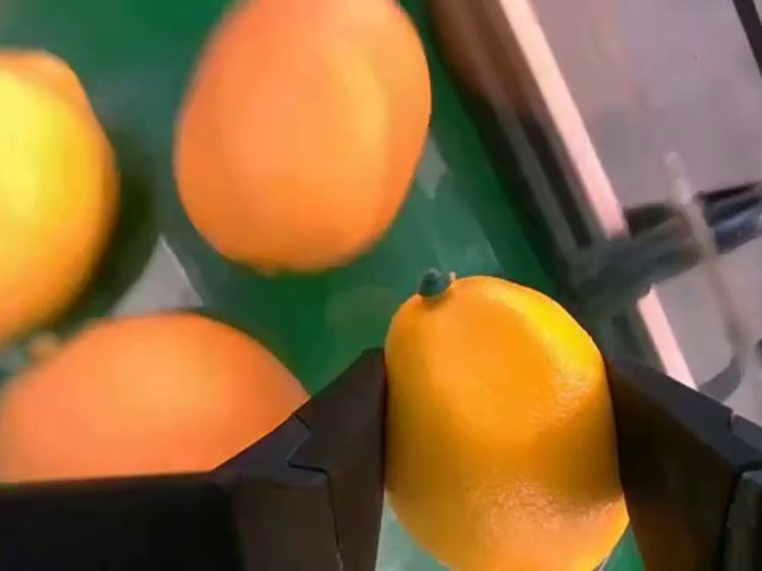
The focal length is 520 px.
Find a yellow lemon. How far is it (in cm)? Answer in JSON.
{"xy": [29, 165], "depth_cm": 10.1}
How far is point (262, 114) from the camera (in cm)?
11.3
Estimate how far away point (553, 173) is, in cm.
17.9
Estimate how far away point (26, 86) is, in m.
0.107
